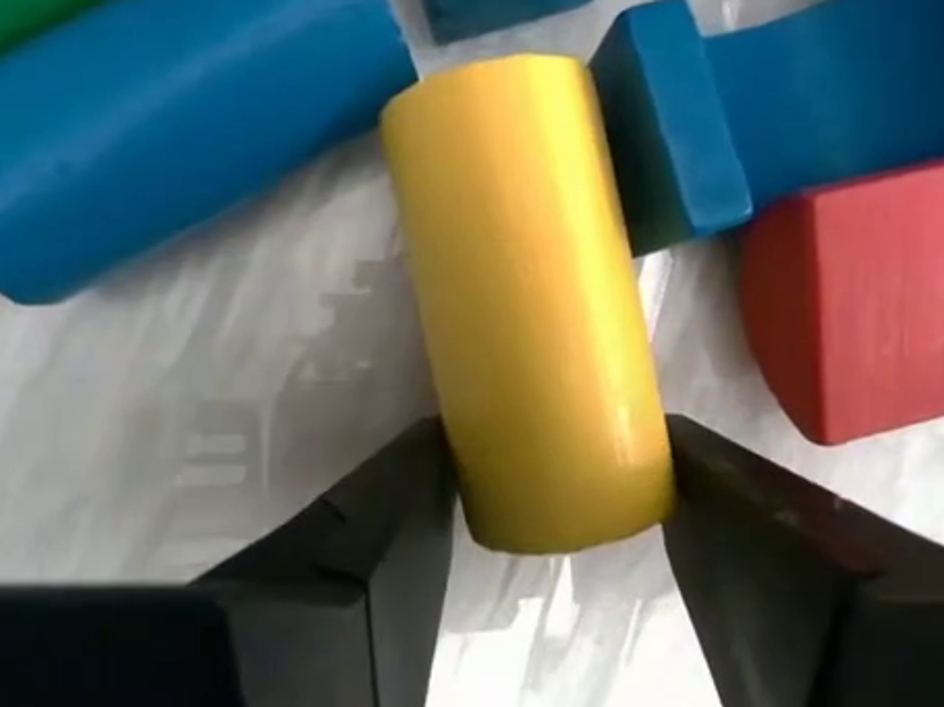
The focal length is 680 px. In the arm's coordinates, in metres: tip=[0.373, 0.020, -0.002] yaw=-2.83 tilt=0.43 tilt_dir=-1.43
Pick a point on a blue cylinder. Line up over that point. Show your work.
Blue cylinder: at (129, 129)
Where the gripper would land: (546, 448)
Offset right in the picture ≈ -0.053 m
Offset up in the picture ≈ 0.040 m
Picture right, in the arm's axes = (cos(yaw), sin(yaw)) = (cos(-2.83), sin(-2.83)) = (-0.952, -0.307)
Picture up, in the arm's axes = (-sin(yaw), cos(yaw)) = (0.307, -0.952)
Move = offset right × picture right + offset up × picture up = -0.053 × (-0.952, -0.307) + 0.040 × (0.307, -0.952) = (0.063, -0.022) m
Target = tip + move = (0.373, 0.020) + (0.063, -0.022) = (0.436, -0.002) m
Distance to move = √(0.063² + (-0.022)²) = 0.067 m
Lined up to begin with (within 0.02 m)? 0.067 ≥ 0.02, so no
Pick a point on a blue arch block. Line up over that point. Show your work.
Blue arch block: at (855, 75)
Where the gripper would land: (546, 448)
Offset right in the picture ≈ 0.046 m
Offset up in the picture ≈ 0.058 m
Picture right, in the arm's axes = (cos(yaw), sin(yaw)) = (cos(-2.83), sin(-2.83)) = (-0.952, -0.307)
Picture up, in the arm's axes = (-sin(yaw), cos(yaw)) = (0.307, -0.952)
Move = offset right × picture right + offset up × picture up = 0.046 × (-0.952, -0.307) + 0.058 × (0.307, -0.952) = (-0.026, -0.069) m
Target = tip + move = (0.373, 0.020) + (-0.026, -0.069) = (0.347, -0.049) m
Distance to move = √((-0.026)² + (-0.069)²) = 0.074 m
Lined up to begin with (within 0.02 m)? 0.074 ≥ 0.02, so no
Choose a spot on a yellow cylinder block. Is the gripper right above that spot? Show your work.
Yellow cylinder block: at (523, 272)
Where the gripper would land: (546, 448)
Offset right in the picture ≈ -0.008 m
Offset up in the picture ≈ 0.024 m
Picture right, in the arm's axes = (cos(yaw), sin(yaw)) = (cos(-2.83), sin(-2.83)) = (-0.952, -0.307)
Picture up, in the arm's axes = (-sin(yaw), cos(yaw)) = (0.307, -0.952)
Move = offset right × picture right + offset up × picture up = -0.008 × (-0.952, -0.307) + 0.024 × (0.307, -0.952) = (0.015, -0.020) m
Target = tip + move = (0.373, 0.020) + (0.015, -0.020) = (0.388, 0.000) m
Distance to move = √(0.015² + (-0.020)²) = 0.025 m
Lined up (within 0.02 m)? 0.025 ≥ 0.02, so no
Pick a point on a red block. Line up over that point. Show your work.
Red block: at (876, 291)
Where the gripper would land: (546, 448)
Offset right in the picture ≈ 0.042 m
Offset up in the picture ≈ 0.023 m
Picture right, in the arm's axes = (cos(yaw), sin(yaw)) = (cos(-2.83), sin(-2.83)) = (-0.952, -0.307)
Picture up, in the arm's axes = (-sin(yaw), cos(yaw)) = (0.307, -0.952)
Move = offset right × picture right + offset up × picture up = 0.042 × (-0.952, -0.307) + 0.023 × (0.307, -0.952) = (-0.033, -0.035) m
Target = tip + move = (0.373, 0.020) + (-0.033, -0.035) = (0.340, -0.015) m
Distance to move = √((-0.033)² + (-0.035)²) = 0.048 m
Lined up to begin with (within 0.02 m)? 0.048 ≥ 0.02, so no
